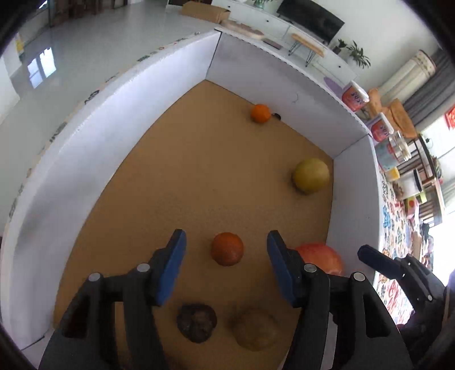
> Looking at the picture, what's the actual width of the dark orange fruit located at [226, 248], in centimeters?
3.1 centimeters
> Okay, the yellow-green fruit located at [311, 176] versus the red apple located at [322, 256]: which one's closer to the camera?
the red apple
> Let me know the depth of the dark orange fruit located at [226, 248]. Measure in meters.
0.148 meters
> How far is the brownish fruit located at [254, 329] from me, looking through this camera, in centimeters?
12.5 centimeters
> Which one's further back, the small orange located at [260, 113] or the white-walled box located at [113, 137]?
the small orange
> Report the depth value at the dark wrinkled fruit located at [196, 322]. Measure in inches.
4.9 inches
